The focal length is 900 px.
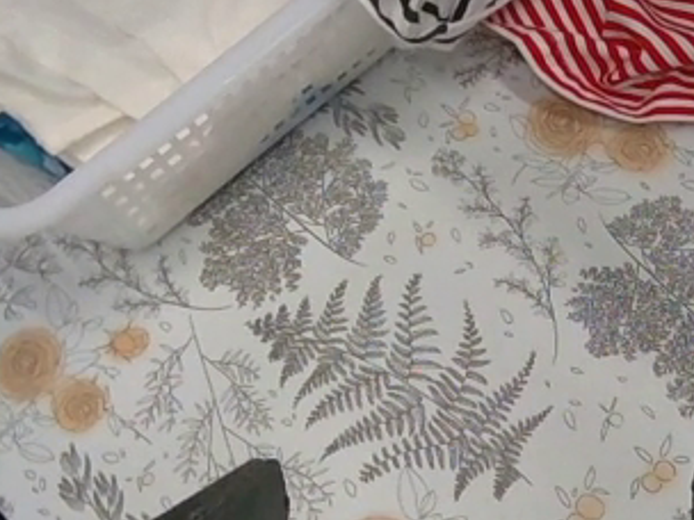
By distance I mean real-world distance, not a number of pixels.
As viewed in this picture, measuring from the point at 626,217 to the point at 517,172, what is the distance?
0.202 feet

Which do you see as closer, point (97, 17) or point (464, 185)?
point (464, 185)

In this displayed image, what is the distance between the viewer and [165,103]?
0.396 meters

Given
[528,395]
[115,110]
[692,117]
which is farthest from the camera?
[115,110]

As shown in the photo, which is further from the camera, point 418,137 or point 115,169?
point 418,137

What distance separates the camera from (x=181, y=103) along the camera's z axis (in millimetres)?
396

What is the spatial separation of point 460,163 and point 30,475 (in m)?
0.265

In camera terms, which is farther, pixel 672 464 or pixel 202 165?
pixel 202 165

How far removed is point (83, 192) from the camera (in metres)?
0.393

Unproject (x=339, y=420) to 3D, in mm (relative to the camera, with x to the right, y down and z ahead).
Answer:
(-3, 76, 426)

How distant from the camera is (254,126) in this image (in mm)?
465

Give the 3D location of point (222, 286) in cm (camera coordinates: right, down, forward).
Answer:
(-6.2, 1.4, 47.7)

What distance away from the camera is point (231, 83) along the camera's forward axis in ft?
1.301

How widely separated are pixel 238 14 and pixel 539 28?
0.503 ft

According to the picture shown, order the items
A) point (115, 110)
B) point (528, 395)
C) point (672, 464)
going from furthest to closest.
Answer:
1. point (115, 110)
2. point (528, 395)
3. point (672, 464)

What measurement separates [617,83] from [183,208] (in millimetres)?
228

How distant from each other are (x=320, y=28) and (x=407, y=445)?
0.194m

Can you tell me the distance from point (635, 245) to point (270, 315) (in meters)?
0.184

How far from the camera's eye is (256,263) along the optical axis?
477 millimetres

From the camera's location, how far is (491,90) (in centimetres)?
48.3

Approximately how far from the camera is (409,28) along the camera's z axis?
415mm

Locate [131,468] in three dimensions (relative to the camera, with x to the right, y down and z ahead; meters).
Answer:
(-0.103, 0.102, 0.447)

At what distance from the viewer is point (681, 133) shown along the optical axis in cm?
44.0
